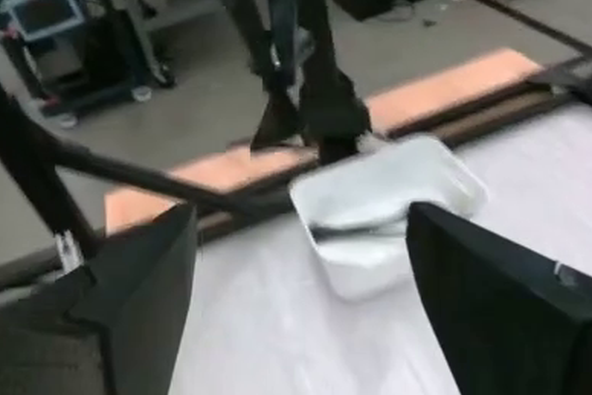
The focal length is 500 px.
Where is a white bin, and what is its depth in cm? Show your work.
Pixel: (360, 192)
Edges: (311, 246), (474, 176)
Size in the image = sqrt((474 - 311)^2 + (246 - 176)^2) = 177 px
True size: about 20.8 cm
Distance from the camera = focal length * true size / size in the image = 500 * 20.8 / 177 = 58.8 cm
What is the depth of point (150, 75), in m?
2.819
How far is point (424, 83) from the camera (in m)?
0.834
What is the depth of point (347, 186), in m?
0.623
